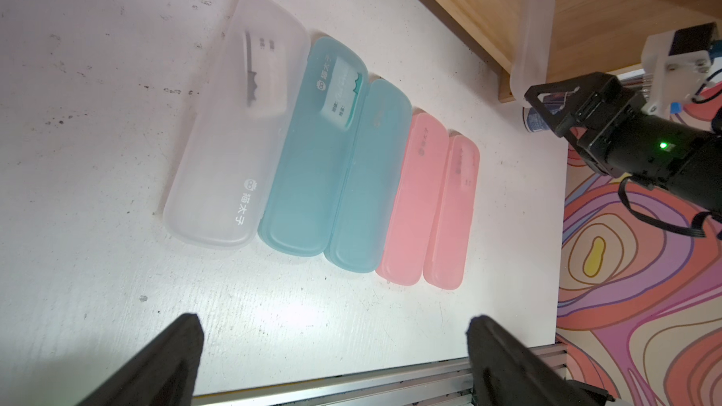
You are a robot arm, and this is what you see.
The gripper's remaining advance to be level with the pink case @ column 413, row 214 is 0.24 meters.
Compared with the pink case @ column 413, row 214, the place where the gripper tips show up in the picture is lower.
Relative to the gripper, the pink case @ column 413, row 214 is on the right.
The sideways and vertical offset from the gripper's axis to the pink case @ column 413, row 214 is 0.10 meters right and 0.12 meters down.
